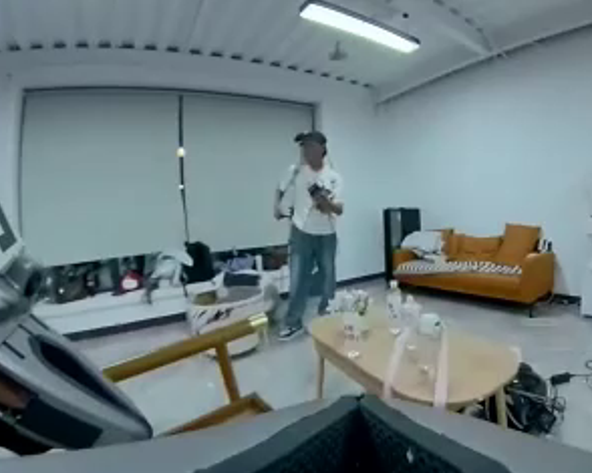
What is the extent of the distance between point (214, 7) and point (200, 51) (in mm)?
831

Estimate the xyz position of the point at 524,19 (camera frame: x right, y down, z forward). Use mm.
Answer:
(2071, -2178, 2070)

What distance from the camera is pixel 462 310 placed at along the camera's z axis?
2.470 m

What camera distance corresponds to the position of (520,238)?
96.99 inches

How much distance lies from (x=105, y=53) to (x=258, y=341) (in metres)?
3.304

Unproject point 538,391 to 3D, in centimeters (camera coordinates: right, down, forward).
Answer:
(96.3, 64.0, 90.1)

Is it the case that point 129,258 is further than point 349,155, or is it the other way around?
point 349,155

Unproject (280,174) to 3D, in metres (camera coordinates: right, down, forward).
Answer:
(-0.200, -0.787, 3.867)

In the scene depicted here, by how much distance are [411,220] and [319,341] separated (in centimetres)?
285.6

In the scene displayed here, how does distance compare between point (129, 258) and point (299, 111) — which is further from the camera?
point (299, 111)

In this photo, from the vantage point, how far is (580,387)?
1.034 metres

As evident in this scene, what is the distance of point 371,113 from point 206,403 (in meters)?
4.072

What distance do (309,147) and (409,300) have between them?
1646 mm

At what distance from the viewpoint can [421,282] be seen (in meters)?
3.117

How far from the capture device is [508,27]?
7.365ft

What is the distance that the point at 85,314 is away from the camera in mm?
2826

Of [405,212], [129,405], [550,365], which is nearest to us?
[129,405]

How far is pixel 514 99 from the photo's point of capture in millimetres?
2471

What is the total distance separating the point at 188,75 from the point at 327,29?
1588mm

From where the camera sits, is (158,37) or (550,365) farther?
(158,37)

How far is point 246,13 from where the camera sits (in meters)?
2.495

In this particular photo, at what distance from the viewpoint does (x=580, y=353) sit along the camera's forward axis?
1311 mm

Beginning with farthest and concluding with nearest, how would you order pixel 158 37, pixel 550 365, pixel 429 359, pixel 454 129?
1. pixel 454 129
2. pixel 158 37
3. pixel 550 365
4. pixel 429 359
